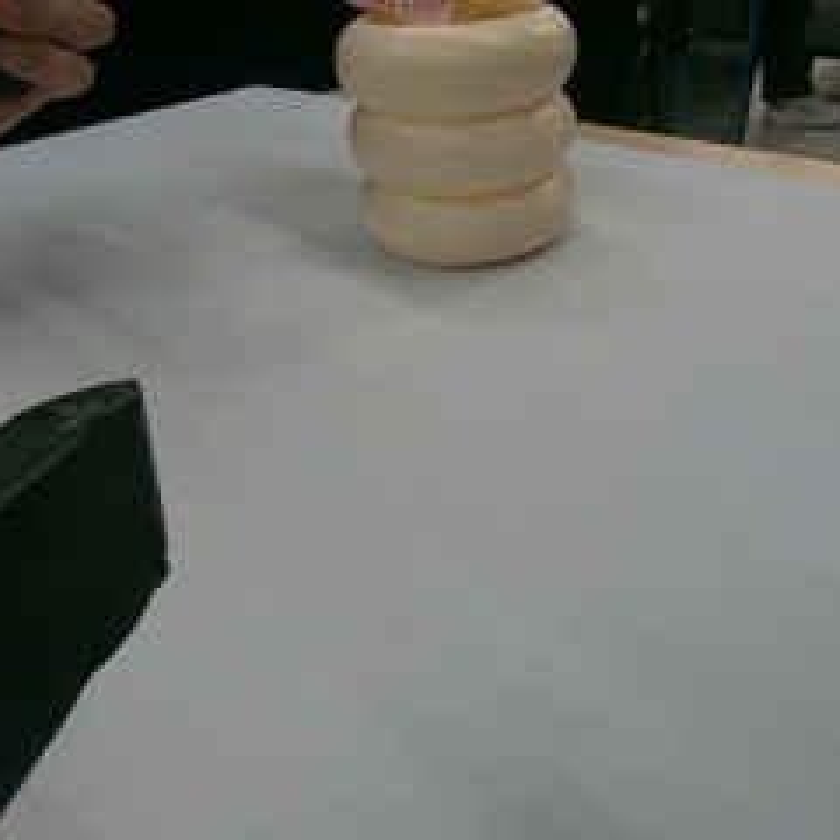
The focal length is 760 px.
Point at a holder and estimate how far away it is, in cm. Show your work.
Pixel: (460, 131)
Endpoints: (348, 134), (572, 134)
Size in the image = 572 - 348 = 224 px
Actual size: about 9.7 cm
Depth = focal length * actual size / size in the image = 760 * 9.7 / 224 = 32.9 cm
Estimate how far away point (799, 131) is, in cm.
282.1
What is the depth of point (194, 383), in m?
0.28
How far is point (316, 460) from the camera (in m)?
0.23
